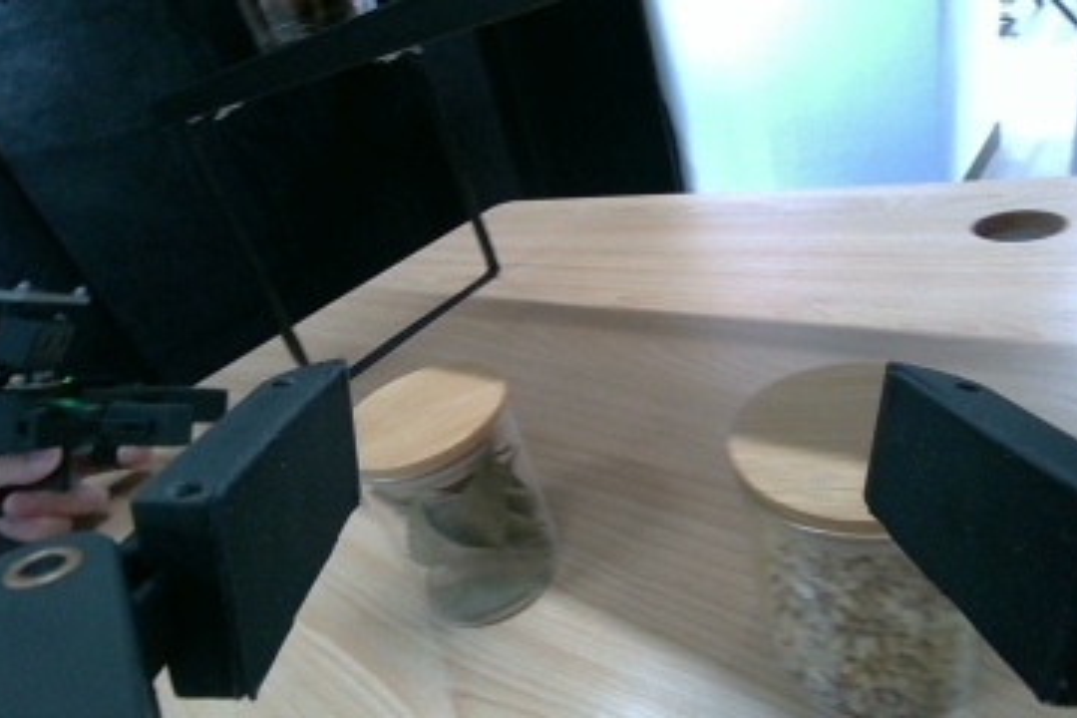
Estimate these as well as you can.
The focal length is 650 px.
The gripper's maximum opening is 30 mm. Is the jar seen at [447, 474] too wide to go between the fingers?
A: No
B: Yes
B: Yes
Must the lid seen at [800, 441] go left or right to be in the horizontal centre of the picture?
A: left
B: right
A: left
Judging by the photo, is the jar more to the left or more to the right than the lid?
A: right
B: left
B: left
